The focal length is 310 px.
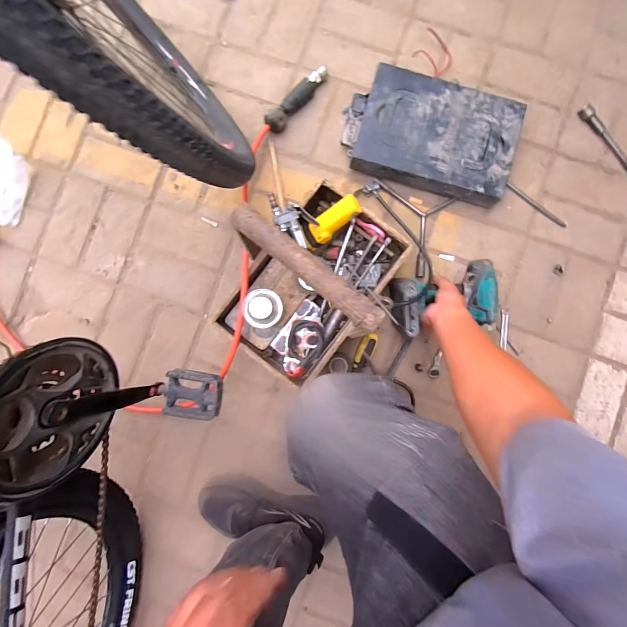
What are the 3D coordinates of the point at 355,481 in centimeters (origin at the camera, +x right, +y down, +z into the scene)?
(4.7, 18.9, 35.5)

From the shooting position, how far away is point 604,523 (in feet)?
0.543

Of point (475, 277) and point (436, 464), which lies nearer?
point (436, 464)

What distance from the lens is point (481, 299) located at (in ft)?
1.961

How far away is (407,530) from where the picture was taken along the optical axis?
32.5 cm

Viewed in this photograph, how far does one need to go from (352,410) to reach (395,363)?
12.41 inches

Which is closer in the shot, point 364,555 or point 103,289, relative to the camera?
point 364,555

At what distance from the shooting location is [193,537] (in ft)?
2.223

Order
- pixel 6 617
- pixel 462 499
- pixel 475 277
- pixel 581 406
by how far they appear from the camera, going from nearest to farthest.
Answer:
1. pixel 462 499
2. pixel 6 617
3. pixel 475 277
4. pixel 581 406

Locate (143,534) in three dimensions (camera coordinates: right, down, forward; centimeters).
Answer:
(-35.3, 45.9, 66.6)

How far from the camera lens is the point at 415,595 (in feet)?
1.005

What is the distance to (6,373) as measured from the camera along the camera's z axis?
1.083 feet

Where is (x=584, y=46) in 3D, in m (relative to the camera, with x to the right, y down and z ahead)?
(0.584, -0.574, 0.650)

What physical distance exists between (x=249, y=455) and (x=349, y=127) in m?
0.742

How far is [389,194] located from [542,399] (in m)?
0.505

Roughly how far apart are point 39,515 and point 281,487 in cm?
41.3

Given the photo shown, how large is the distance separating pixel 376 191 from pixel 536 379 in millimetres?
479

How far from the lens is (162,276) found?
2.247 feet

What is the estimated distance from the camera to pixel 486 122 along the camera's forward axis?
61.3cm

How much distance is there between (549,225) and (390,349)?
1.427 ft

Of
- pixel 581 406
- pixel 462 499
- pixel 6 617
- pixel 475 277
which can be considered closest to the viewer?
pixel 462 499

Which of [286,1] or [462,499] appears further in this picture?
[286,1]

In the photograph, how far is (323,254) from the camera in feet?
2.123
